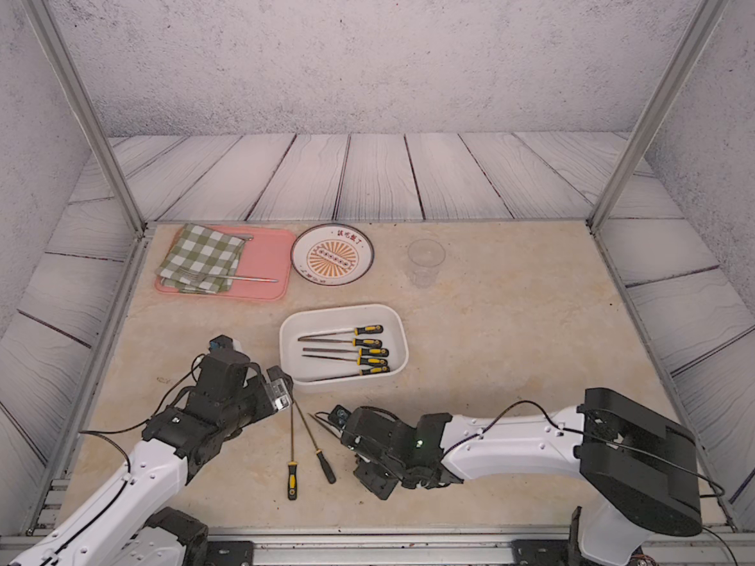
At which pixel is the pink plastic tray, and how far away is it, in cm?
(266, 264), 114.2 cm
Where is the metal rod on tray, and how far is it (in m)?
(234, 277), 1.120 m
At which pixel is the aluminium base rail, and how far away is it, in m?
(288, 565), 0.759 m
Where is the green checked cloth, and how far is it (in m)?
(201, 259), 1.144 m
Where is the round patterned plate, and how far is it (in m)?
(328, 254), 1.167 m
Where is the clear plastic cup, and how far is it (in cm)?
(425, 256), 110.7 cm
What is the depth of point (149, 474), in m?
0.53
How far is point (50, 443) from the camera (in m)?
0.91
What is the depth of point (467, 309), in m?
1.07
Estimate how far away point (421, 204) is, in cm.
123.9
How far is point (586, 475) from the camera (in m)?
0.44
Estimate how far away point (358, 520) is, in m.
0.80
